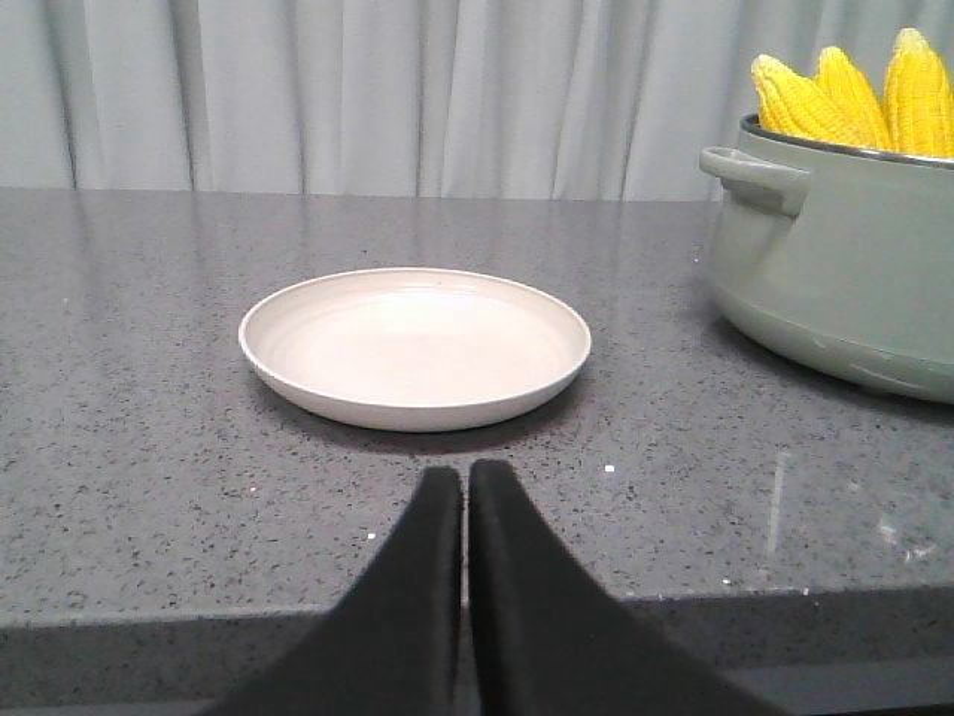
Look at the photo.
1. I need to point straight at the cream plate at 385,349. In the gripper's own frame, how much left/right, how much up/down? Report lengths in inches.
1.6 in left and 4.1 in down
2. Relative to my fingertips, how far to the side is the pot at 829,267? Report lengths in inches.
8.0 in right
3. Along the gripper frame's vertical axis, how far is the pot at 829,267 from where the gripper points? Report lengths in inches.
1.8 in down
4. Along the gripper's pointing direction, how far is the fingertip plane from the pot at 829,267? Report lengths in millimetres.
280 mm
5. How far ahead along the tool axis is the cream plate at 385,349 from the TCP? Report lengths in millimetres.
309 mm
